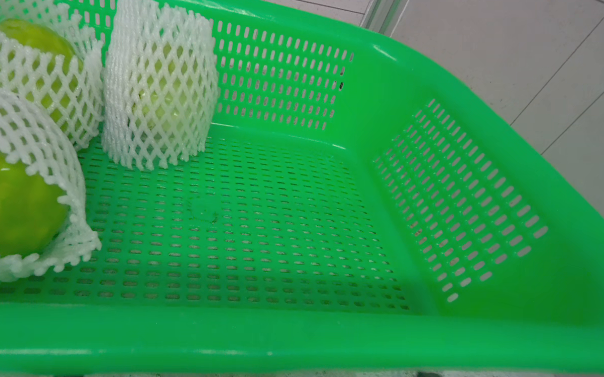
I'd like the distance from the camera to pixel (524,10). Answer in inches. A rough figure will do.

11

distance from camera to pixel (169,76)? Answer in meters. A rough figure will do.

0.20

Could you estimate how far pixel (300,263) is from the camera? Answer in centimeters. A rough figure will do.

22

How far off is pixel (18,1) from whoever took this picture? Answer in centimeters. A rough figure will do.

16

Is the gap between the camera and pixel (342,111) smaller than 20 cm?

nope

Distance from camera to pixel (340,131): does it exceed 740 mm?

nope

